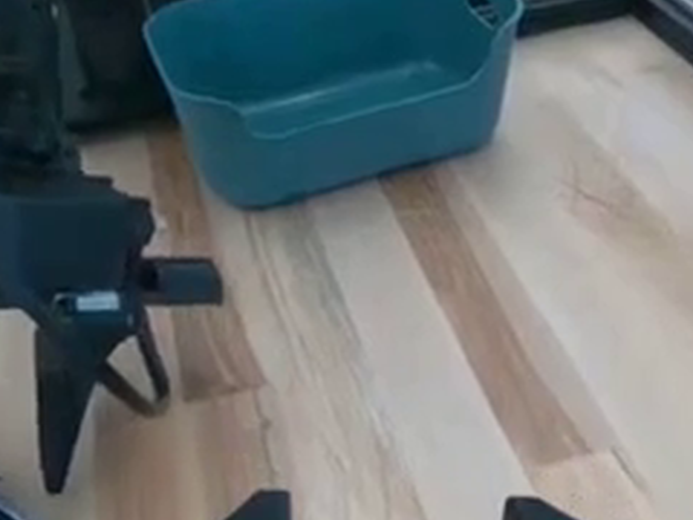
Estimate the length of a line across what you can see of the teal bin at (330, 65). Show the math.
Actual size ≈ 18.6 cm
Edge pixels: (178, 114), (513, 35)
Size in the image = √((513 − 178)² + (114 − 35)²) = 344 px
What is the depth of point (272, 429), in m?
0.413
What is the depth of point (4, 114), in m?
0.346
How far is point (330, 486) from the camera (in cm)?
38.5
